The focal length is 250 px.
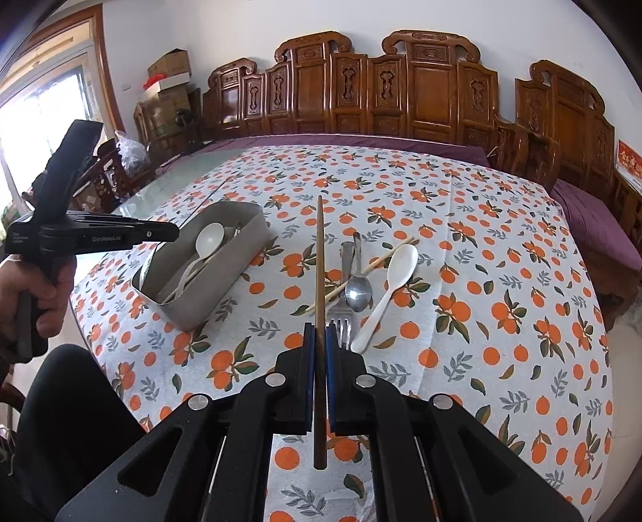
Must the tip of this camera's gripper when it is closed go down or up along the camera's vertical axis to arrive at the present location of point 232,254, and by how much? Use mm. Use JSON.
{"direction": "up", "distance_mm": 58}

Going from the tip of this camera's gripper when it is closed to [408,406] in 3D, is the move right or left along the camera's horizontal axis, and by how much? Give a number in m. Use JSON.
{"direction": "right", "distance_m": 0.028}

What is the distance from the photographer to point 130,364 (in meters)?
0.237

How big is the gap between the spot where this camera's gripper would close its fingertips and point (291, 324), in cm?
14.2

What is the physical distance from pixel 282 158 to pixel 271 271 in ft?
1.606

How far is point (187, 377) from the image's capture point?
0.740 feet

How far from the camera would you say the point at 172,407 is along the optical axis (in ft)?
0.651

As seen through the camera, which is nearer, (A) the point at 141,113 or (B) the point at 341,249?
(B) the point at 341,249

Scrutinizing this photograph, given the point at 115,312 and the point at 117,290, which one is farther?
the point at 117,290

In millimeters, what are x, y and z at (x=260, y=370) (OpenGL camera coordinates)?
(-60, -99, -229)

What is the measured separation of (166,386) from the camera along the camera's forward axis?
0.217 meters

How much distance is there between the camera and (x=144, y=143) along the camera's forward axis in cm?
151.1

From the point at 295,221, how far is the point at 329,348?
33.6 cm

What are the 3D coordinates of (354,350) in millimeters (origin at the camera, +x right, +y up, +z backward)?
(33, -76, -228)

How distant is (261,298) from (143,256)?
1.032ft

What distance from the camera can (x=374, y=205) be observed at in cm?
41.9

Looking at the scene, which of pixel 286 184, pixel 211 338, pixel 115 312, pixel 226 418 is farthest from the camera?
pixel 286 184

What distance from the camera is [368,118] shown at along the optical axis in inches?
45.50

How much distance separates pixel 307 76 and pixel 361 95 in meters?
0.378

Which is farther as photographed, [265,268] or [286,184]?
[286,184]

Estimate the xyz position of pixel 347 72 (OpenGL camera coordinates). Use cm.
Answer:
(15.7, 111.9, -105.4)

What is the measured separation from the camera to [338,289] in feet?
0.940

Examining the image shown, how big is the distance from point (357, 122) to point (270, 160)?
2.622 feet

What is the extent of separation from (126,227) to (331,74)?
57.93 inches

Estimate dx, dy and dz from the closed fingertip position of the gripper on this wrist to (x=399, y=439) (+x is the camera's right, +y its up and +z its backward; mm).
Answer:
(19, -7, 79)

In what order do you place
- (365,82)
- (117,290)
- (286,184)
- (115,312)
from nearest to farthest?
(115,312) → (117,290) → (286,184) → (365,82)

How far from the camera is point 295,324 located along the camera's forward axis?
0.870 feet
